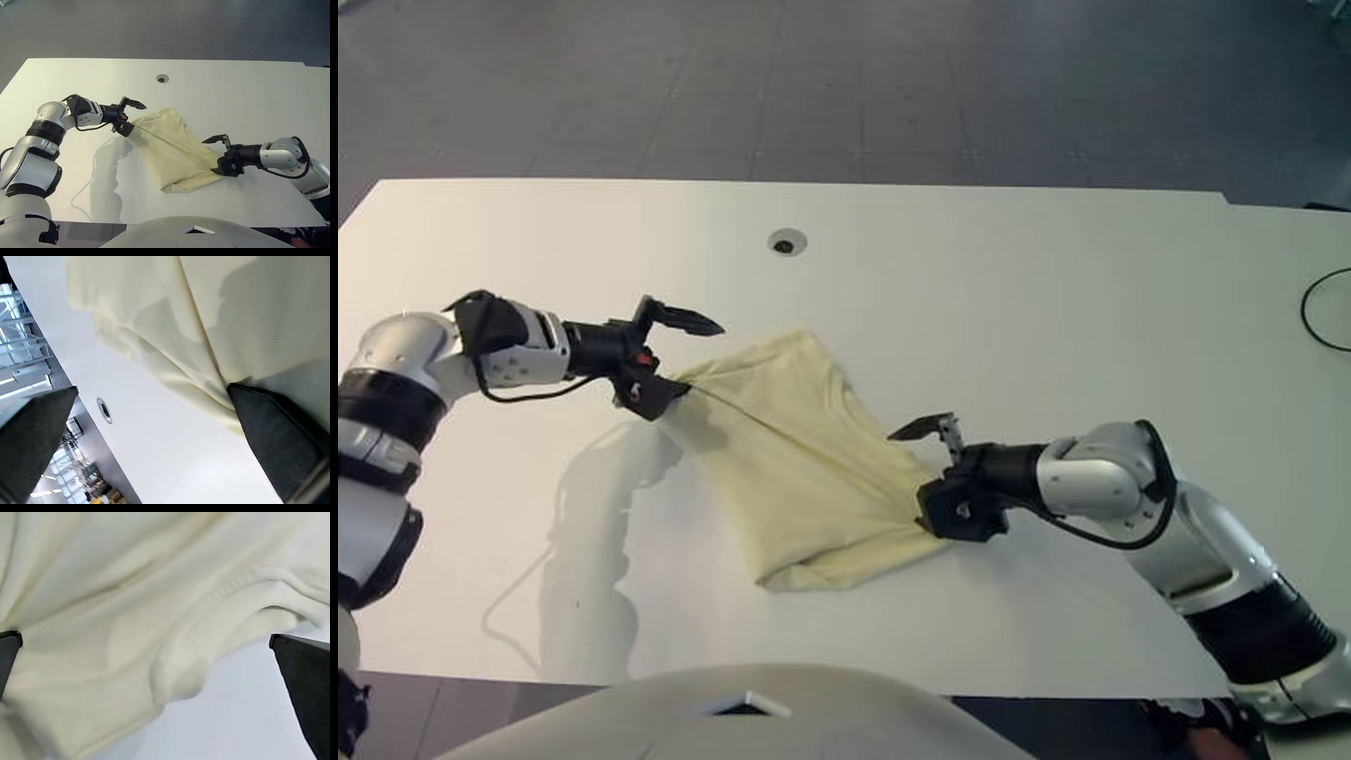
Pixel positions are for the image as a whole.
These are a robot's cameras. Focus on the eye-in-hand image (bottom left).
How far does pixel (323, 696) lie from the point of view of this shot? Answer in inches. Round it.
=> 3 inches
The cloth at (157, 574) is how far from the camera? Answer in inches. Round it.
=> 5 inches
Using depth, how far is pixel (248, 624) from pixel (81, 634)? Answer in inches. Round it.
=> 4 inches
